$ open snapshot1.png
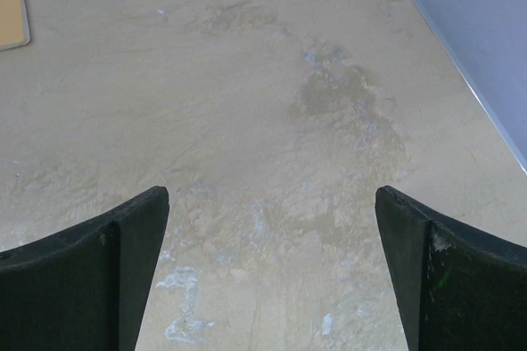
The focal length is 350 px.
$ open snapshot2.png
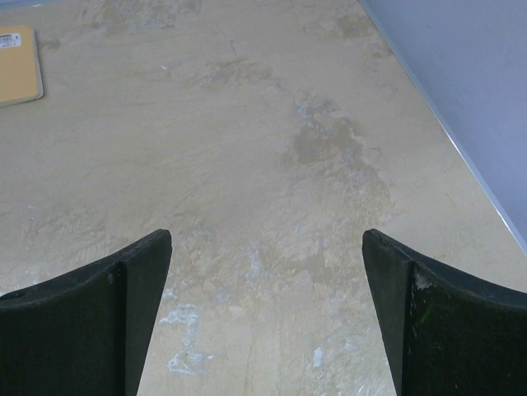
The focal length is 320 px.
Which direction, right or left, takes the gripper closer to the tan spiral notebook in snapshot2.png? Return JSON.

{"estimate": "left"}

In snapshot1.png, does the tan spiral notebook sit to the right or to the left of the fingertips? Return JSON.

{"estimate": "left"}

